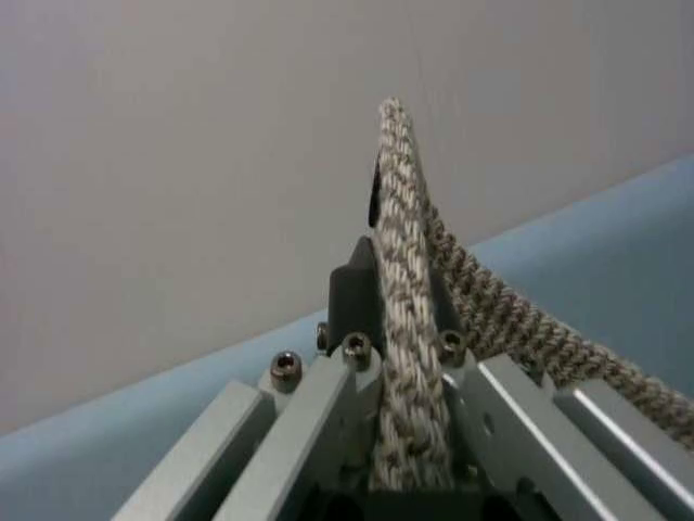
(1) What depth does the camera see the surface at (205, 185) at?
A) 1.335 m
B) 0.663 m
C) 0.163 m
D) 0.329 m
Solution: B)
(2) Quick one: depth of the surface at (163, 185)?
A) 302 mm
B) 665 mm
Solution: B)
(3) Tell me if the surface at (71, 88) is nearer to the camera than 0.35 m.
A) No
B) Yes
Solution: A)
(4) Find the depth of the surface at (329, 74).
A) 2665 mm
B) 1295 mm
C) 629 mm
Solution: C)
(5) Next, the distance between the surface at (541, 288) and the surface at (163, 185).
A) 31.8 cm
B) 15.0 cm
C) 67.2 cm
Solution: C)
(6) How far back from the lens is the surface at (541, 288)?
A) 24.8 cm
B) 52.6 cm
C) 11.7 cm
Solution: B)
